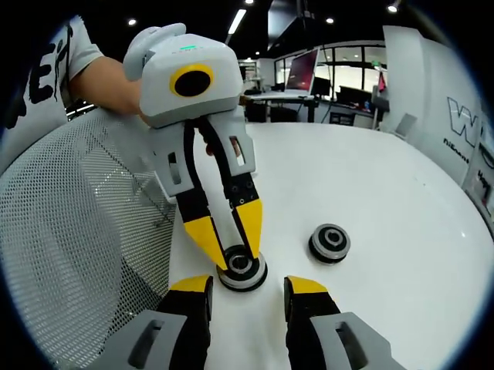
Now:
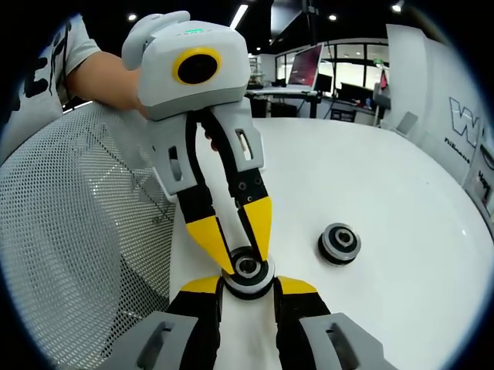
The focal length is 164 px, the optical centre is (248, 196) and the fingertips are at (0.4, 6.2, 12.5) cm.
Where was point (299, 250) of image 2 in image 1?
[290, 249]
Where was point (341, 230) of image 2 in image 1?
[330, 231]
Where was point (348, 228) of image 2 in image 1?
[338, 228]
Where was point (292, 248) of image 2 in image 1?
[283, 247]
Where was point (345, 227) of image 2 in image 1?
[335, 228]
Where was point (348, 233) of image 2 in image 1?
[337, 233]
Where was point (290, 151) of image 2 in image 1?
[285, 155]
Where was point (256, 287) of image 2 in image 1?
[248, 282]
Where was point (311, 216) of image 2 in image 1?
[303, 217]
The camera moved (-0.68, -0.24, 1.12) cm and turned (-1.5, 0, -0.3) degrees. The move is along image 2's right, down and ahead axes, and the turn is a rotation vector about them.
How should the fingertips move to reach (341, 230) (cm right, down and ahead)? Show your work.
Same point in image 1: (330, 231)
Lens distortion: too large to triangulate
Depth by eye ≈ 13.6 cm
Right of the camera ≈ 8.9 cm
Down from the camera ≈ 3.3 cm
From the fingertips = (right, down, depth) − fingertips = (8.9, 3.3, 13.6) − (0.4, 6.2, 12.5) = (8.5, -2.9, 1.1) cm
Would the fingertips close on that exact spot? no
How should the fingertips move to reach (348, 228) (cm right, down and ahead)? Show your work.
Same point in image 1: (338, 228)
Lens distortion: too large to triangulate
Depth by eye ≈ 14.1 cm
Right of the camera ≈ 10.1 cm
Down from the camera ≈ 3.3 cm
From the fingertips = (right, down, depth) − fingertips = (10.1, 3.3, 14.1) − (0.4, 6.2, 12.5) = (9.7, -2.9, 1.6) cm
Would the fingertips close on that exact spot? no
